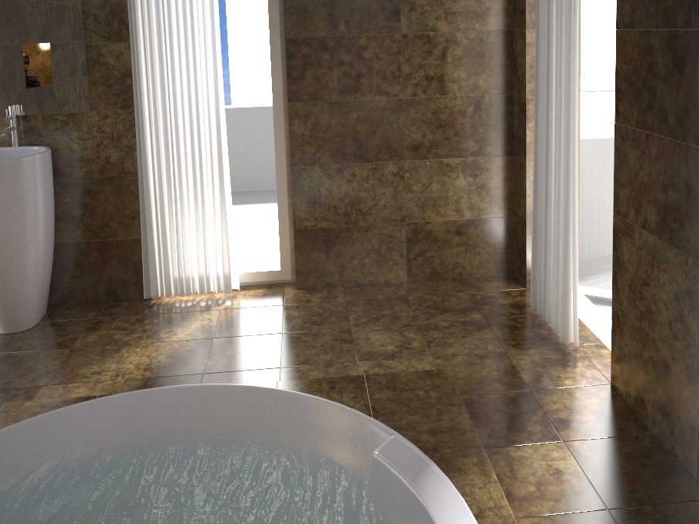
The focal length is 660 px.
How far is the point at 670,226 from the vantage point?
2.22 m

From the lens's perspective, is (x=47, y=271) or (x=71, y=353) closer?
(x=71, y=353)

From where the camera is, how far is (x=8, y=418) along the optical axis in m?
2.57

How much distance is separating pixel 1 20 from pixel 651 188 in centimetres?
317

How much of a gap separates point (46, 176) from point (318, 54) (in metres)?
1.51

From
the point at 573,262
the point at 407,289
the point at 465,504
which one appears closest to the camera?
the point at 465,504

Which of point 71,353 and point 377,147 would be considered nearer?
point 71,353

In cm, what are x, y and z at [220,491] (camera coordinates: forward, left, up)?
(223, 39, -68)

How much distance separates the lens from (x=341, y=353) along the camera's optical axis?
3.19 metres

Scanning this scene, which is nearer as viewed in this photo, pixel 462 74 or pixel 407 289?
pixel 462 74

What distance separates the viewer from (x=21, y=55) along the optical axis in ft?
11.0

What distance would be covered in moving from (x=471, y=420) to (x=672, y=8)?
1525 mm

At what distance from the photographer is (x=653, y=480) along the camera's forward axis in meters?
2.32

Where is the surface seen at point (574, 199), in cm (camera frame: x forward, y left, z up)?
(289, -98, 27)

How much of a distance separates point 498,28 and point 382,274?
5.06 feet

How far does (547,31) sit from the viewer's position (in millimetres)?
2915

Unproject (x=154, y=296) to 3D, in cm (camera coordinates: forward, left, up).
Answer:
(378, 106, -18)

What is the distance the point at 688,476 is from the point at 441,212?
186 centimetres

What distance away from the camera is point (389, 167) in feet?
12.2

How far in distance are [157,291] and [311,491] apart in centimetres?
189

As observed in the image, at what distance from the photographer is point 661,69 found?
2108 millimetres

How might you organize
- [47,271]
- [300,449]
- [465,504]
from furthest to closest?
[47,271]
[300,449]
[465,504]

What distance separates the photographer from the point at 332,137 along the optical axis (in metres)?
3.62
